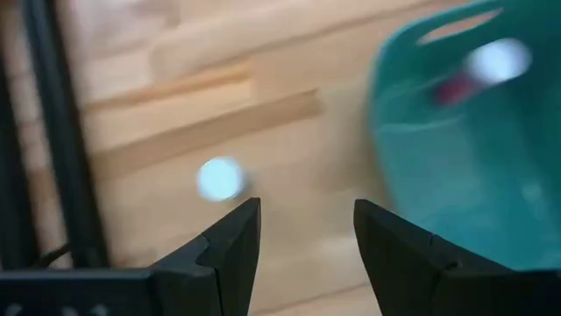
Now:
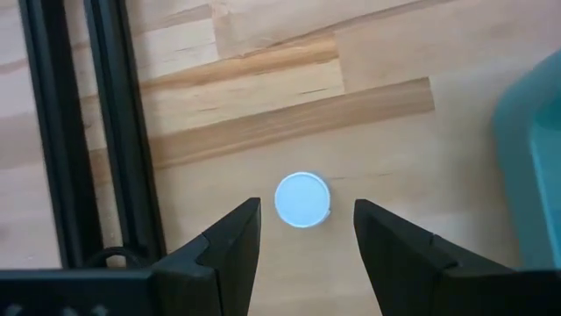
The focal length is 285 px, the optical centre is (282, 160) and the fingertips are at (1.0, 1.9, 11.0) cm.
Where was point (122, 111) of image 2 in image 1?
[63, 131]
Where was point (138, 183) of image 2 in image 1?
[80, 193]
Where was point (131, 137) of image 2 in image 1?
[73, 153]
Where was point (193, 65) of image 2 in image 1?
[129, 89]
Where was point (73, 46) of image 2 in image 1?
[12, 74]
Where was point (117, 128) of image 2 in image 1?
[59, 146]
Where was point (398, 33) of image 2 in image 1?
[292, 58]
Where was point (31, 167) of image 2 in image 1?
out of view
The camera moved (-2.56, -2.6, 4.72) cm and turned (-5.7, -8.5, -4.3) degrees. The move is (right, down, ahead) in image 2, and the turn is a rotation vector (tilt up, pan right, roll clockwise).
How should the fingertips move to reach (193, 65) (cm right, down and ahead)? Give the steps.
Match in image 1: (129, 89)
Lens distortion: small, but the shift is too small to rely on once the turn is undone
Depth ~ 21.0 cm
Right of the camera ~ -6.7 cm
Down from the camera ~ -7.1 cm
From the fingertips = (right, down, depth) - fingertips = (-6.7, -7.1, 21.0) - (1.0, 1.9, 11.0) = (-7.7, -9.0, 10.0) cm
Between the fingers? no
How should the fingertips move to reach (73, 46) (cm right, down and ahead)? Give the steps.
Match in image 1: (12, 74)
Lens distortion: small
Without the rotation = (12, 74) rotated by (5.7, 8.5, 4.3) degrees = (82, 37)
Disparity in x = 82 - 73 = 9 px, too small to triangulate
Depth ~ 22.7 cm
Right of the camera ~ -17.0 cm
Down from the camera ~ -9.3 cm
From the fingertips = (right, down, depth) - fingertips = (-17.0, -9.3, 22.7) - (1.0, 1.9, 11.0) = (-18.0, -11.2, 11.7) cm
Between the fingers? no
